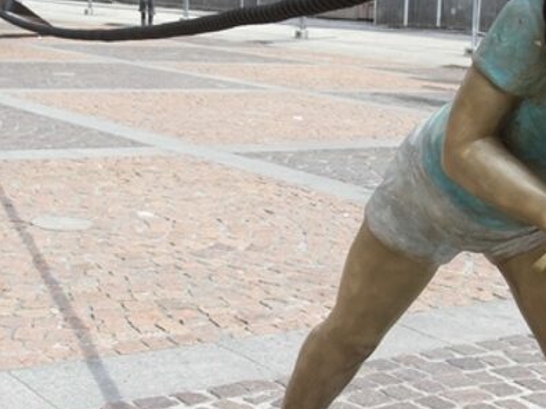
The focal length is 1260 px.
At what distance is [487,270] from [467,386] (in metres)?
1.47

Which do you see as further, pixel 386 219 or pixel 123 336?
pixel 123 336

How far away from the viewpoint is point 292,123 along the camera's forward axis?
9289 millimetres

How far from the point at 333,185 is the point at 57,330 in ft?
9.86

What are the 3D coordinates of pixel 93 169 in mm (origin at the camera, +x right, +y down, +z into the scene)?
(-997, -196, 6967)

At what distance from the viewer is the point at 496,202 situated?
202cm

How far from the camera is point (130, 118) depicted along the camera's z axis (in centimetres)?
913

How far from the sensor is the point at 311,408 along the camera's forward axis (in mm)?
2794

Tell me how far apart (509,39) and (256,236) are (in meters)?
3.59

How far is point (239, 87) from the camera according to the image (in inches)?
457

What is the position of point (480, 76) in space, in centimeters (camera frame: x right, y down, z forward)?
(34, -21, 204)

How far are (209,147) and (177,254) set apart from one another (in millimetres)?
2856

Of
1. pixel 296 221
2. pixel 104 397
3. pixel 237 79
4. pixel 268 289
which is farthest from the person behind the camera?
pixel 237 79

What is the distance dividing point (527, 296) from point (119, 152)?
5.44 m

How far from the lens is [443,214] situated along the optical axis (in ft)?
7.62

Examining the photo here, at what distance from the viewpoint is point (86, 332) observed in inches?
161

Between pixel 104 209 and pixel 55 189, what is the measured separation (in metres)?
0.51

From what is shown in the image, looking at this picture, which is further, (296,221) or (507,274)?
(296,221)

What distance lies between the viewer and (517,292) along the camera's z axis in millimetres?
2360

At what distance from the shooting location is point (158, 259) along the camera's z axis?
16.6ft

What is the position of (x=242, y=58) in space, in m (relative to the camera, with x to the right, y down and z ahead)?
(-0.37, -1.75, 15.10)

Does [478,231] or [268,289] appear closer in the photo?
[478,231]

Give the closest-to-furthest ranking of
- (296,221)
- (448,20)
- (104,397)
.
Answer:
(104,397) < (296,221) < (448,20)
